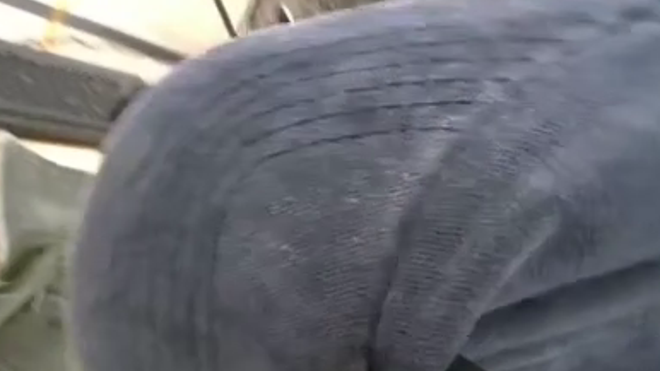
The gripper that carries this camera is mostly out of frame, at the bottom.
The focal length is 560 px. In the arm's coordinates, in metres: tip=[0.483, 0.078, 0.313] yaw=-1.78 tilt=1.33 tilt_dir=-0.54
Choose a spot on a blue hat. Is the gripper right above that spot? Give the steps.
Blue hat: at (501, 211)
Going straight down, the gripper lands at: (385, 364)
Gap right in the image: about -0.017 m (measured in the arm's xy plane; from this camera angle, the point appears right of the landing spot)
Gap up in the image: about 0.006 m
Image right, in the arm's axes = (cos(yaw), sin(yaw)) = (cos(-1.78), sin(-1.78)) = (-0.208, -0.978)
Image up, in the arm's axes = (-sin(yaw), cos(yaw)) = (0.978, -0.208)
Move = gap right * image right + gap up * image up = -0.017 * (-0.208, -0.978) + 0.006 * (0.978, -0.208) = (0.009, 0.015) m
Goal = tip + move = (0.483, 0.078) + (0.009, 0.015) = (0.492, 0.093) m
Distance to move = sqrt(0.009^2 + 0.015^2) = 0.017 m
Lined up (within 0.02 m)? 0.017 < 0.02, so yes
